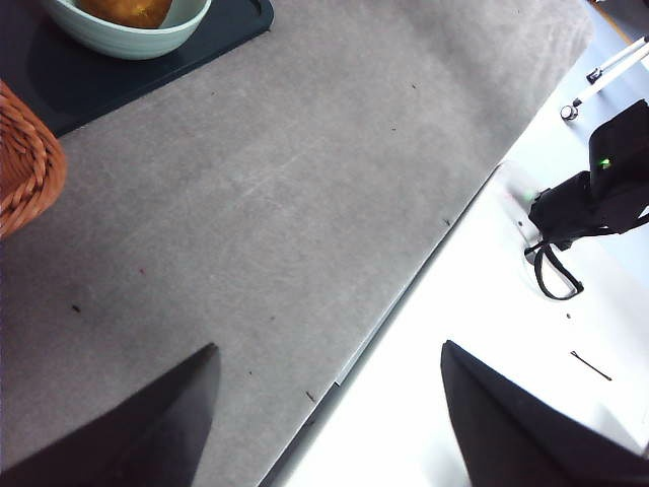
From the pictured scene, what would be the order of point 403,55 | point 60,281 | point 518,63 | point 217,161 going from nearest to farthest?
point 60,281, point 217,161, point 403,55, point 518,63

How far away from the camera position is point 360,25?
49.9 cm

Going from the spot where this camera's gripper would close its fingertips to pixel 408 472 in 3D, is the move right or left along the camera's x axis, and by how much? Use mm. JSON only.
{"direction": "right", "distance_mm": 53}

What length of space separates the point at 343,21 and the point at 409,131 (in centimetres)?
13.8

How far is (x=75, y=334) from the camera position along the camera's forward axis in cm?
26.9

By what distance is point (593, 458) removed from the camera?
0.07 metres

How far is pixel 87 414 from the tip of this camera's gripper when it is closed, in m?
0.20

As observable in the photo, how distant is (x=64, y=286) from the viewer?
0.903ft

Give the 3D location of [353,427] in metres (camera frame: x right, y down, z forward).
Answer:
(0.015, 0.129, 0.324)

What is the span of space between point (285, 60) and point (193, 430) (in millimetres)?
389

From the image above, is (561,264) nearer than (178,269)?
No

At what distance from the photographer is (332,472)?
30.6cm

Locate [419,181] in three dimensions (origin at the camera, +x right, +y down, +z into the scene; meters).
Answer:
(0.085, -0.062, 0.450)

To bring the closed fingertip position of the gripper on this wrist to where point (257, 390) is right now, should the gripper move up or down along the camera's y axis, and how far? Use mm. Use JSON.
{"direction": "down", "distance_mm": 67}

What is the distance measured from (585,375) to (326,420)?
285mm

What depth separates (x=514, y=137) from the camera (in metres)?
0.55

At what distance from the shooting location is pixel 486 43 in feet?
1.99

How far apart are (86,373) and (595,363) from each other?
17.89 inches

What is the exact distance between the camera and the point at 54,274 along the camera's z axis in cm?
27.5

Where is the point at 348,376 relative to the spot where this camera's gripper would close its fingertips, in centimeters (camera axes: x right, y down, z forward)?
(1.1, 6.8, 21.6)

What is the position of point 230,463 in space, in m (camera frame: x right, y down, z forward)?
(-0.062, 0.133, 0.281)

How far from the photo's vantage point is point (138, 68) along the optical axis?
34.9 centimetres

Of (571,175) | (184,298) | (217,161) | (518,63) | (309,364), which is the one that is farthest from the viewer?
(518,63)

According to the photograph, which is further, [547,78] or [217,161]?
[547,78]

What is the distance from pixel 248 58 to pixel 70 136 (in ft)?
0.55

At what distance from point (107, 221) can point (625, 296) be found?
540 mm

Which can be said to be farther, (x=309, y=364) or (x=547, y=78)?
(x=547, y=78)
